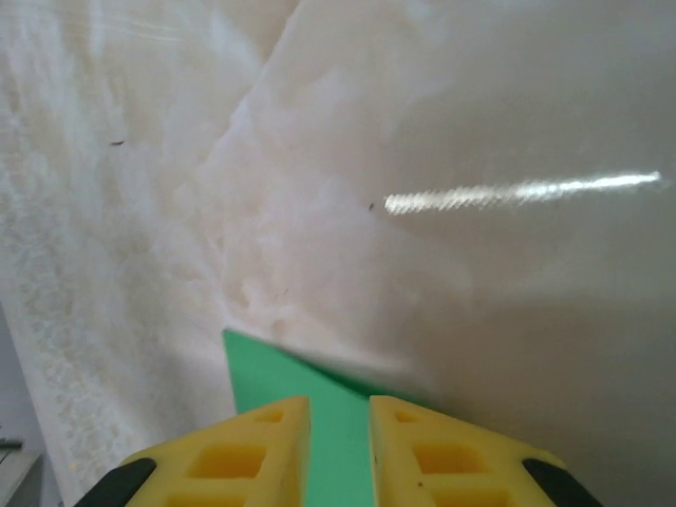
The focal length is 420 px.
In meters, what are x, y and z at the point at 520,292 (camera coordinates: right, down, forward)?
(0.033, 0.006, 0.075)

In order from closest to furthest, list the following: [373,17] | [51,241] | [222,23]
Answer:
1. [373,17]
2. [222,23]
3. [51,241]

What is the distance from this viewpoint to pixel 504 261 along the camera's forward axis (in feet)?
0.249

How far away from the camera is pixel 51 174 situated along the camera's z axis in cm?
24.9

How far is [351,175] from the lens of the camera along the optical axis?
95mm

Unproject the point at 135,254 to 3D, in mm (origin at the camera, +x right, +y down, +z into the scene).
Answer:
(-93, -2, 190)

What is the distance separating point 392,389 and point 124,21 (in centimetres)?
15.4

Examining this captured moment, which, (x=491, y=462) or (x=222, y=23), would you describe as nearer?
(x=491, y=462)

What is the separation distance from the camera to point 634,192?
61mm

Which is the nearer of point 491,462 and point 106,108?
point 491,462

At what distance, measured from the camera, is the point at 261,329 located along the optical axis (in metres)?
0.135

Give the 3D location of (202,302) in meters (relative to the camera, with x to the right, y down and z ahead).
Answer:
(-0.052, 0.017, 0.157)

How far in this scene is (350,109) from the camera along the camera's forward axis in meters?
0.091

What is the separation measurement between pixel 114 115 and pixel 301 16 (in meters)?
0.114

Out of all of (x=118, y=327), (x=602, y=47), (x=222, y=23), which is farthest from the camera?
(x=118, y=327)

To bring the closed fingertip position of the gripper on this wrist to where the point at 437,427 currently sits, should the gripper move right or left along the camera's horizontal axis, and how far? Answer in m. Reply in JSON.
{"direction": "right", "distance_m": 0.017}

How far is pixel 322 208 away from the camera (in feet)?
0.339

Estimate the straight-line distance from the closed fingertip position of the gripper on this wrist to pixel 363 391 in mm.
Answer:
17

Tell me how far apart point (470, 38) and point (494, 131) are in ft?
0.054

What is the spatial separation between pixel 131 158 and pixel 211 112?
0.064 meters

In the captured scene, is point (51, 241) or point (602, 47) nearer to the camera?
point (602, 47)

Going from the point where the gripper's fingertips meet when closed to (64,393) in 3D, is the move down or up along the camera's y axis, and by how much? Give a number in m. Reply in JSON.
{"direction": "down", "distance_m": 0.090}

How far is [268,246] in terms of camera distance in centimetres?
12.1

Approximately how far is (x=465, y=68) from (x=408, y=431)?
64 millimetres

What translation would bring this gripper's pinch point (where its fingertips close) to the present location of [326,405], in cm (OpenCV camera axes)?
(-0.4, 0.8, 2.8)

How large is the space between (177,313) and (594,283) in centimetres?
15.4

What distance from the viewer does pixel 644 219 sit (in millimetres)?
60
